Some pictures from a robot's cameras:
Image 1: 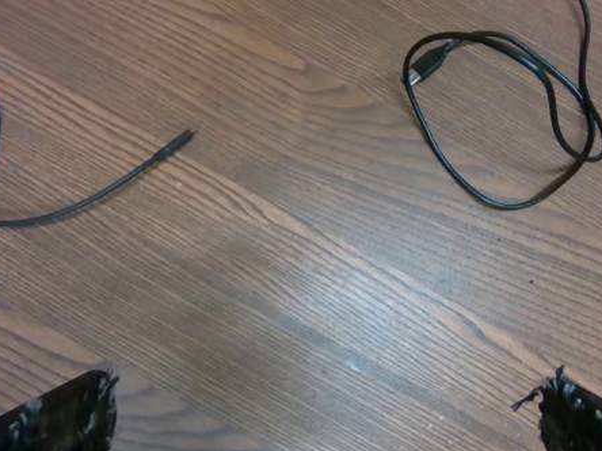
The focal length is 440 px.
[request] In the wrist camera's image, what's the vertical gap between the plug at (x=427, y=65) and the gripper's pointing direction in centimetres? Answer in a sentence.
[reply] In the wrist view, the vertical jog that puts the tool tip in line with the plug at (x=427, y=65) is 4.4 cm up.
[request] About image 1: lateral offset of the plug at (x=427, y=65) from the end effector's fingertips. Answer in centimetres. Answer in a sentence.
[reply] Taken left-right from the claw, the plug at (x=427, y=65) is located 8.1 cm right.
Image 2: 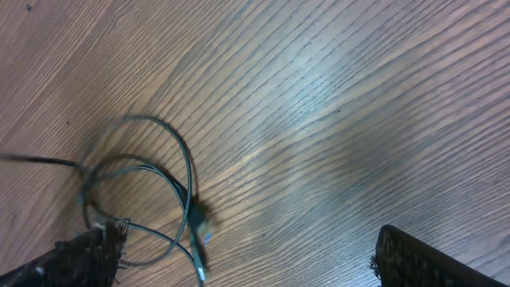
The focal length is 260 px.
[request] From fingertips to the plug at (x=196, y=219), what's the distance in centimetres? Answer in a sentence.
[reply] The gap from the gripper tips to the plug at (x=196, y=219) is around 19.6 cm.
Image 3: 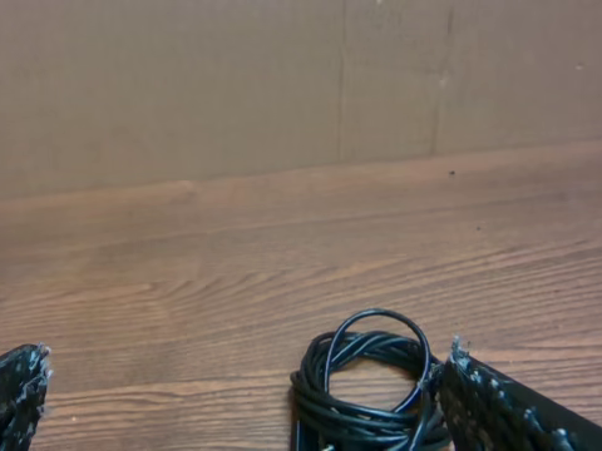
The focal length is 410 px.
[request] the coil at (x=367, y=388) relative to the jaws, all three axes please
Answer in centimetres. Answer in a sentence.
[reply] The displacement from the fingertips to the coil at (x=367, y=388) in the end-effector frame is 8.3 cm right, 15.3 cm down and 13.2 cm forward.
